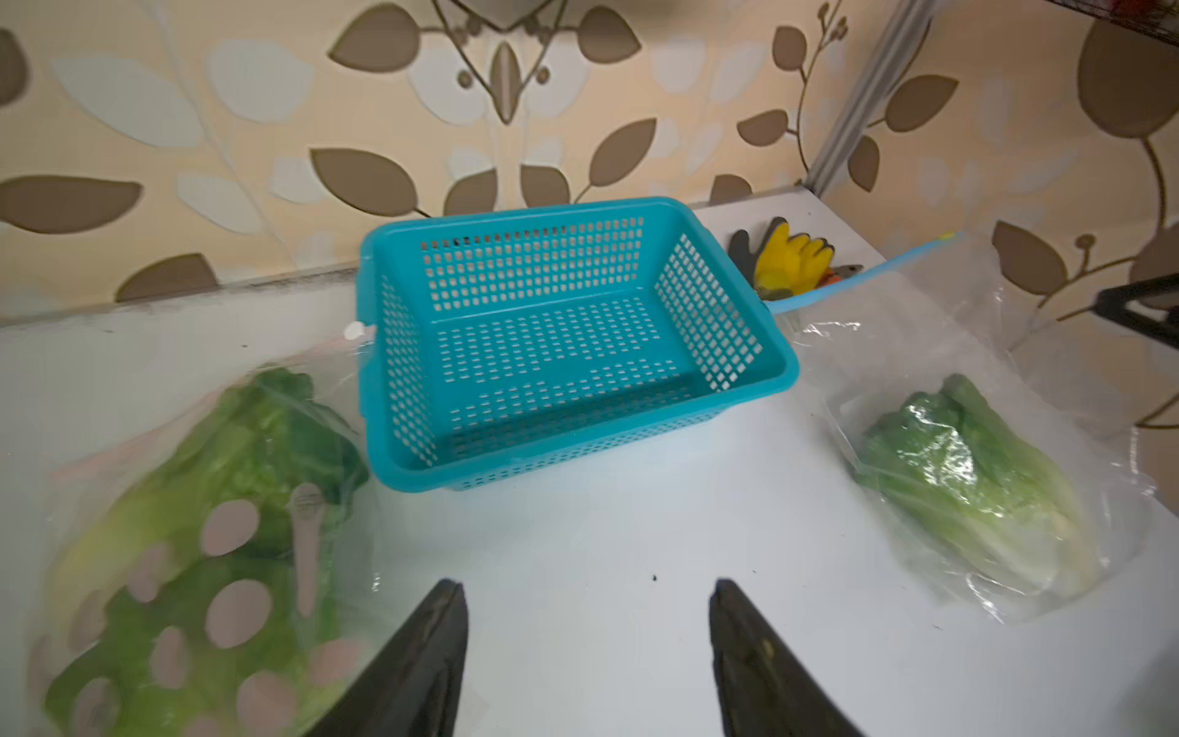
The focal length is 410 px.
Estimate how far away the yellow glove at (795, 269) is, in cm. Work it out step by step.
Real size ~ 8.6 cm
Endpoints: (759, 254), (819, 280)
Apparent size = sqrt((819 - 759)**2 + (280 - 254)**2) = 65 px
Distance = focal length * real size / apparent size = 410 * 8.6 / 65 = 54.2 cm
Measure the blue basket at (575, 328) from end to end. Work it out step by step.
Real size ~ 34.8 cm
Endpoints: (363, 362), (772, 320)
Apparent size = sqrt((772 - 363)**2 + (362 - 320)**2) = 411 px
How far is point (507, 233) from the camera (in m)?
0.422
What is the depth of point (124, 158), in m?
0.372
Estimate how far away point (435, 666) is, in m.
0.077
